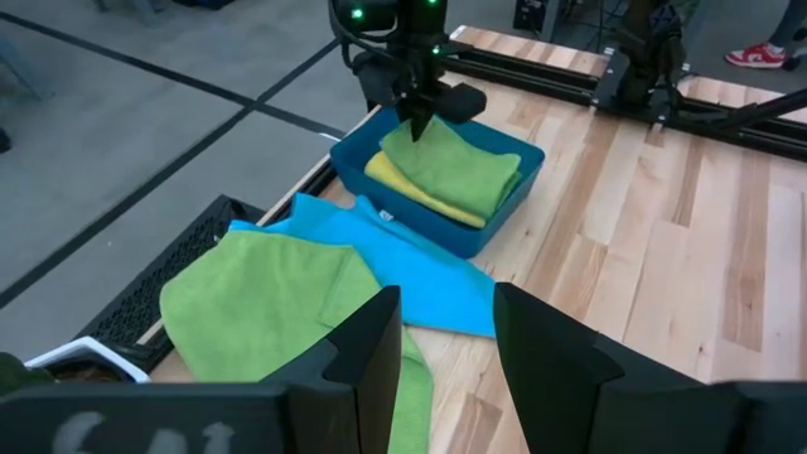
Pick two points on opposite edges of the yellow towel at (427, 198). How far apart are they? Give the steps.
Physical span: about 17.8 cm
Edge pixels: (370, 160), (468, 225)
Span in the image = sqrt((468 - 370)^2 + (225 - 160)^2) = 118 px
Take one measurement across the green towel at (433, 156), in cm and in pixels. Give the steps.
Physical span: about 18.6 cm
Edge pixels: (387, 136), (509, 191)
Span in the image = sqrt((509 - 387)^2 + (191 - 136)^2) = 134 px
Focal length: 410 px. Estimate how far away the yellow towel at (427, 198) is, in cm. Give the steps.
Distance = focal length * physical span / span in the image = 410 * 17.8 / 118 = 61.8 cm
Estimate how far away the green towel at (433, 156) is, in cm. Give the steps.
Distance = focal length * physical span / span in the image = 410 * 18.6 / 134 = 56.9 cm
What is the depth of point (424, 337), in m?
0.467
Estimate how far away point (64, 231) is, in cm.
172.6
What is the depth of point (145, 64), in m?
2.572
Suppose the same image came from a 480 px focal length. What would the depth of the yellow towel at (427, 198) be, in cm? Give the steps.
Distance = focal length * physical span / span in the image = 480 * 17.8 / 118 = 72.4 cm
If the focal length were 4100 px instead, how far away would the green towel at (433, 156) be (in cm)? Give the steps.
Distance = focal length * physical span / span in the image = 4100 * 18.6 / 134 = 569.1 cm
